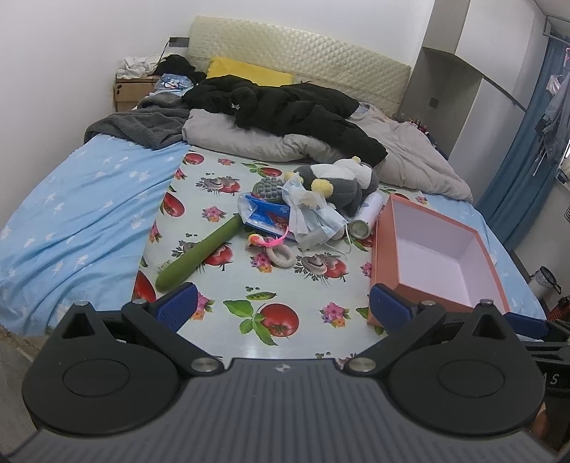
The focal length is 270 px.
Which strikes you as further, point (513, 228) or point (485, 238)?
point (513, 228)

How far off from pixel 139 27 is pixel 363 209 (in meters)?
2.098

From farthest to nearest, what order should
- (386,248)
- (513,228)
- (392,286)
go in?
(513,228), (386,248), (392,286)

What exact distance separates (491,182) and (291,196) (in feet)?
8.380

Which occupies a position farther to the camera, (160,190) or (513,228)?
(513,228)

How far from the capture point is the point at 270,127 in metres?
0.931

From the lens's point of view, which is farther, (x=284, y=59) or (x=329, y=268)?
(x=284, y=59)

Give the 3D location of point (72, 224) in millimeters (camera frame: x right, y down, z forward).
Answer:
(-483, 3, 466)

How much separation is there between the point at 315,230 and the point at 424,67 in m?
2.170

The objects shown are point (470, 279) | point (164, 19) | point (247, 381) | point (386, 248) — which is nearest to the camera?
point (247, 381)

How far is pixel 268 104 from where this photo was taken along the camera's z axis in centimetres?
89.2

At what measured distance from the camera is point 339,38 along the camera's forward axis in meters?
1.742

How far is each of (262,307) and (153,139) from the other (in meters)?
0.695

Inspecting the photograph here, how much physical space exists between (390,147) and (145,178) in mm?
923

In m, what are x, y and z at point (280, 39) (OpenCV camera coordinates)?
(-0.035, -1.423, 1.702)

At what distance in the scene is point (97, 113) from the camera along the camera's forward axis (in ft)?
4.543

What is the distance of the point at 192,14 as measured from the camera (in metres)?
1.544

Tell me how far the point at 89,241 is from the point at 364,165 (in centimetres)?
77.8

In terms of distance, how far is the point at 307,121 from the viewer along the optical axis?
89.1 cm

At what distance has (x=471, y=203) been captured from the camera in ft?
3.739

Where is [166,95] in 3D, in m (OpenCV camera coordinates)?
(-0.583, -0.636, 1.117)

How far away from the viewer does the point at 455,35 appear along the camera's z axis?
1272 mm

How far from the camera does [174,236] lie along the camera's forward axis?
20.85 inches
